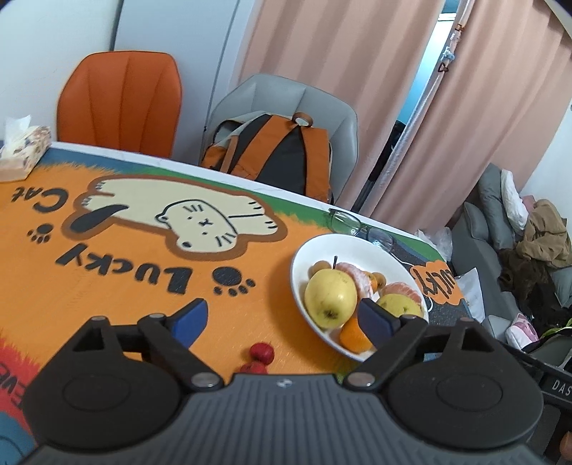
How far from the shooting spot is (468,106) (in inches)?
48.68

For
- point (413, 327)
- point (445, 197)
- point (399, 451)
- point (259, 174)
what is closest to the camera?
point (399, 451)

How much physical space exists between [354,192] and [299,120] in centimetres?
110.0

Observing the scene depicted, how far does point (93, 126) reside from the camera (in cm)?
72.7

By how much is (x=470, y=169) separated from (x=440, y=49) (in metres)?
0.907

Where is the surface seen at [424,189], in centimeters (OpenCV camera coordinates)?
(100.1, -34.7, 167.1)

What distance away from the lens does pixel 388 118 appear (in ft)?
4.565

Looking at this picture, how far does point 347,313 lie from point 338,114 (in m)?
0.691

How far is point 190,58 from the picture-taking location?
79.2cm

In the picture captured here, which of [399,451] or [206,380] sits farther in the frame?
[206,380]

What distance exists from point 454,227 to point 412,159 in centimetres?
74.9

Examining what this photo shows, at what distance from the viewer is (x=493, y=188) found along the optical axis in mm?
1599

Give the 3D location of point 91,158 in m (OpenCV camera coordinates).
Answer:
(-0.376, -0.156, 0.404)

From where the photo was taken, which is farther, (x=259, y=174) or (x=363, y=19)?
(x=363, y=19)

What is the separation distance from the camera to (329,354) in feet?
0.931

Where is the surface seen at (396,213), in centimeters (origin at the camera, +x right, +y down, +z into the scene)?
(82.7, -18.1, 182.2)

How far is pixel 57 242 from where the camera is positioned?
0.845ft

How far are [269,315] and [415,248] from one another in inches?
15.00

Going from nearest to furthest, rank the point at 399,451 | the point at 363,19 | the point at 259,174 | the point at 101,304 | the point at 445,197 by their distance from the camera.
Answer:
1. the point at 399,451
2. the point at 101,304
3. the point at 259,174
4. the point at 363,19
5. the point at 445,197

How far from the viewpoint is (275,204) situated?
0.472 metres

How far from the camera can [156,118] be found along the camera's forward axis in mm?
816

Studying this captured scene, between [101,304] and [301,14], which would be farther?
[301,14]

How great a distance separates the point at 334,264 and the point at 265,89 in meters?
0.665
